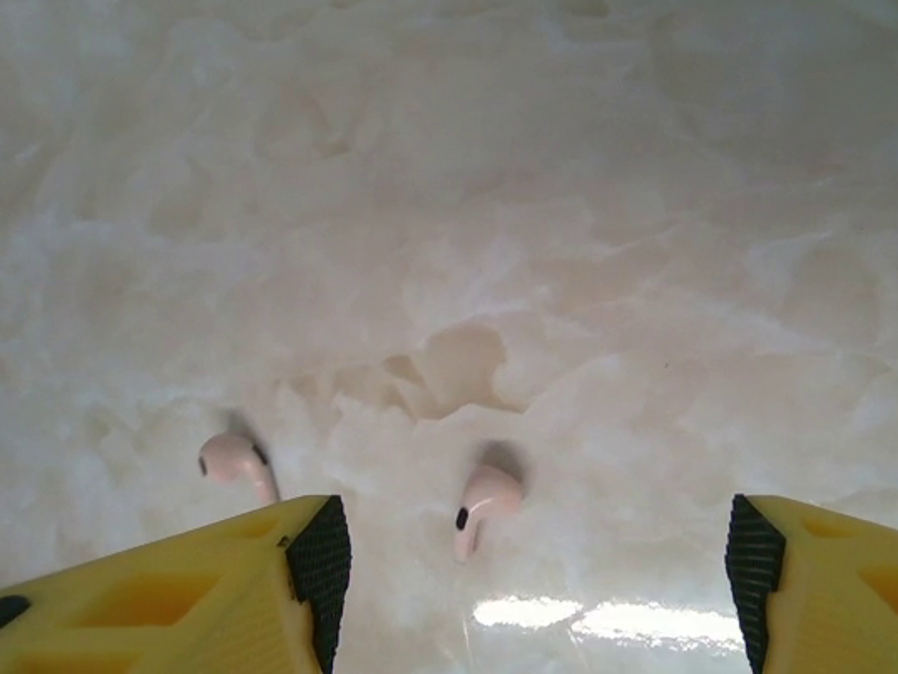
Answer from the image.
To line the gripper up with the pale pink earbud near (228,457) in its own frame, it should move 3.9 inches left and 2.8 inches down.
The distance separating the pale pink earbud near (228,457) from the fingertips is 6.1 inches.
